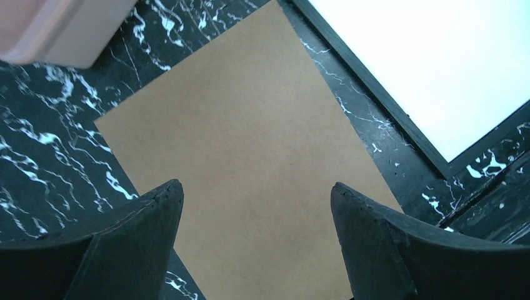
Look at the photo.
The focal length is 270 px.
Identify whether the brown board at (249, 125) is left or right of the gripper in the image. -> left
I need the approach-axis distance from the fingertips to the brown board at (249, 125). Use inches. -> 7.1
